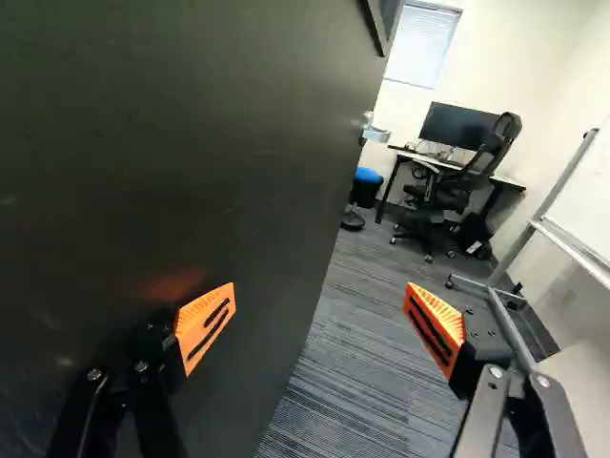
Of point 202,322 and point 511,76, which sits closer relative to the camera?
point 202,322

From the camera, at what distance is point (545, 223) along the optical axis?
1.37 metres

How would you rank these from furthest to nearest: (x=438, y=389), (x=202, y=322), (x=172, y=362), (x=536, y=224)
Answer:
(x=536, y=224) > (x=438, y=389) > (x=202, y=322) > (x=172, y=362)

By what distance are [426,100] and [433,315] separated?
3066mm

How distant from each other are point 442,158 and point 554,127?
93.5 centimetres

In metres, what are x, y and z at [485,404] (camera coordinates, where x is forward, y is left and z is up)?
(0.089, -0.070, -0.066)

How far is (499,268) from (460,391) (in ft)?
6.68

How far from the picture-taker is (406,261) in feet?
6.76

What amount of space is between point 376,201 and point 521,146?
1.64 m

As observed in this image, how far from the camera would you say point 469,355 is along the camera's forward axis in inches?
4.26

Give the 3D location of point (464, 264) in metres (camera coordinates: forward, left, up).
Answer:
(2.229, -1.503, -0.256)

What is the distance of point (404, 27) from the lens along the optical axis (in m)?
2.29

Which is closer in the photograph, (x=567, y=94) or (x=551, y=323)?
(x=551, y=323)

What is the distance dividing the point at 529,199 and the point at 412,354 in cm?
194.1

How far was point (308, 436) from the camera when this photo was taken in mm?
819

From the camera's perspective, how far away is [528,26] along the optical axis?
1998 millimetres

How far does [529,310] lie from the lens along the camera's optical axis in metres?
1.62

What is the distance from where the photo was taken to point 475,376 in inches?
4.07

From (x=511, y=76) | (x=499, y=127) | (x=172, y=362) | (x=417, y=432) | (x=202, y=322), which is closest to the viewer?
(x=172, y=362)

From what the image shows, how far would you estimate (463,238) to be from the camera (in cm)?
262.4

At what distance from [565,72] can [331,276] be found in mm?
2955

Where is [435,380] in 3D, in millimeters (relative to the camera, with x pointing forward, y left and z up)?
(1107, -605, -699)
